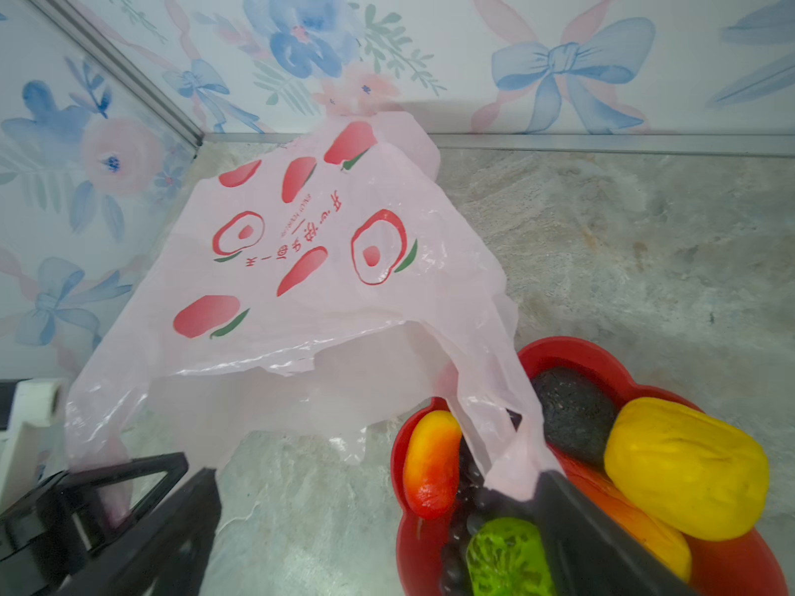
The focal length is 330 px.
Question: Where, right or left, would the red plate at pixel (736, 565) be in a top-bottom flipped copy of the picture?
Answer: Right.

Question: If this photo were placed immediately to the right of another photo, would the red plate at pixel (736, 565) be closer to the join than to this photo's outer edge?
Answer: No.

